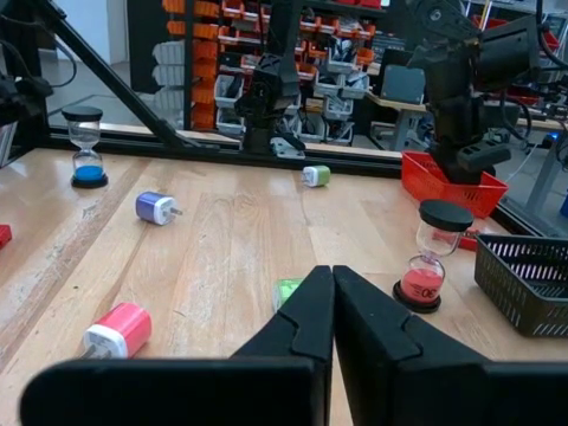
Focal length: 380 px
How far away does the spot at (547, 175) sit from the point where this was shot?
8.1 feet from the camera.
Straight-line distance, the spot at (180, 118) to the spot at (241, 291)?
Looks like 7.5 feet.
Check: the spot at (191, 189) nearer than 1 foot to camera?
No
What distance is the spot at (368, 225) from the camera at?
It's about 1.7 feet away.
